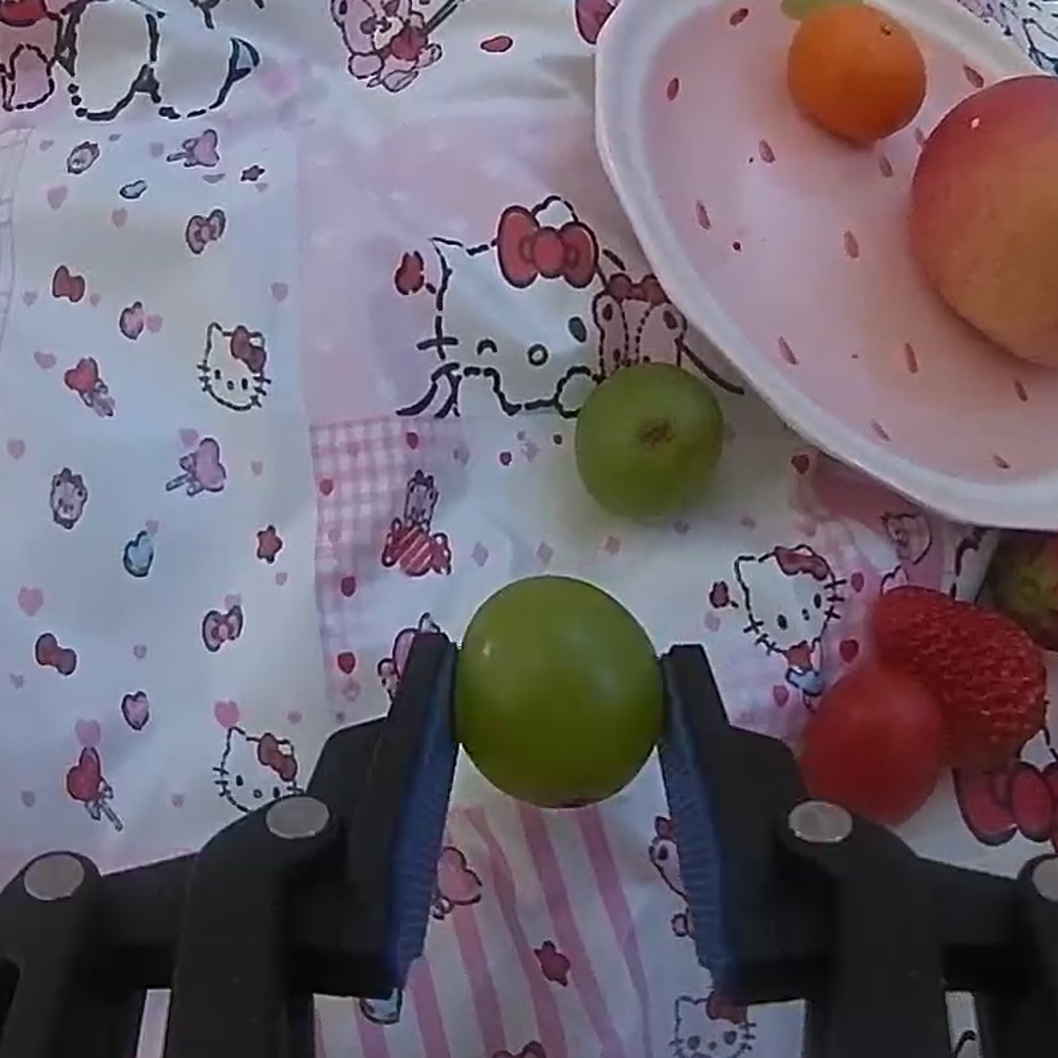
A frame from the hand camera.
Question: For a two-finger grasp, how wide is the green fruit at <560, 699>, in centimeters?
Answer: 2.8 cm

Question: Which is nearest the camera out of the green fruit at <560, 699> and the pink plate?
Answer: the green fruit

